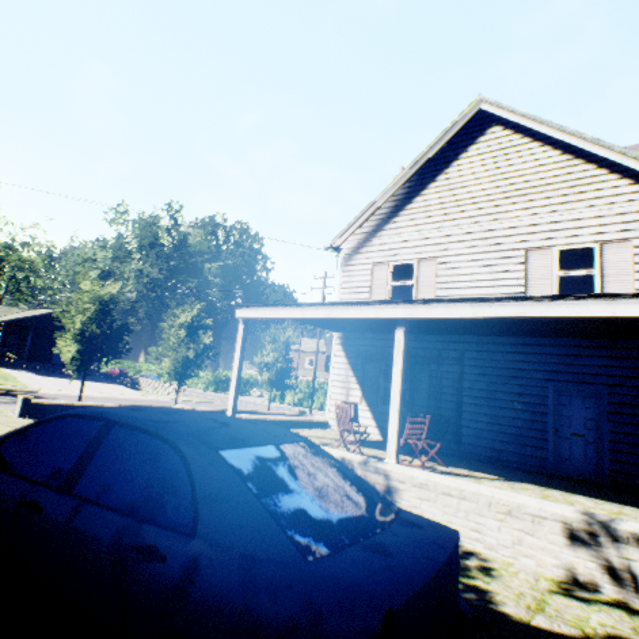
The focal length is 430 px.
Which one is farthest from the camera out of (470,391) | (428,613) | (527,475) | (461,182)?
(461,182)

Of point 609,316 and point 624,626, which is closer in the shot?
point 624,626

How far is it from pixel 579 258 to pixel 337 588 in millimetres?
15431

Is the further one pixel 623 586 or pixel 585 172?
pixel 585 172

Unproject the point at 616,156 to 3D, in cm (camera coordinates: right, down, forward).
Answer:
(768, -427, 1195)

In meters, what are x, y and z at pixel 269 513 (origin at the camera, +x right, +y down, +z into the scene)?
(-0.27, 0.99, 2.28)

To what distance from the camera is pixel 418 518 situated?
315 centimetres

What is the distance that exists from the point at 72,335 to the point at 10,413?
14.4 feet

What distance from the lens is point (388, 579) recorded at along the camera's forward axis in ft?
6.91

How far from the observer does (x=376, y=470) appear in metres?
7.58

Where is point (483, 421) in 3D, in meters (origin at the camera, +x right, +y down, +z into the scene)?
(4.60, 2.86, 13.11)

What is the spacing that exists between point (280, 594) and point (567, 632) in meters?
3.94

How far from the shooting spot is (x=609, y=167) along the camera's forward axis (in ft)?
40.6

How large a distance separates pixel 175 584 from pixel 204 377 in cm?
6412

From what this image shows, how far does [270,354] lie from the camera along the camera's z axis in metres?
33.2

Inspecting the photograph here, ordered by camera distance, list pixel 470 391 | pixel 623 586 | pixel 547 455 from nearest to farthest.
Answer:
pixel 623 586
pixel 547 455
pixel 470 391

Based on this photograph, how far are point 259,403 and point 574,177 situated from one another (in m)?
43.1

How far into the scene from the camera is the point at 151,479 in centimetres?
256

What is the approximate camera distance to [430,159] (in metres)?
15.6

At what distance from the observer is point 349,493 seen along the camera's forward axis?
291 cm

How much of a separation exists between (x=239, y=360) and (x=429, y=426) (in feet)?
18.1

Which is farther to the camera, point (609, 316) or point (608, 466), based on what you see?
point (608, 466)

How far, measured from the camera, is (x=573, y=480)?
37.1ft
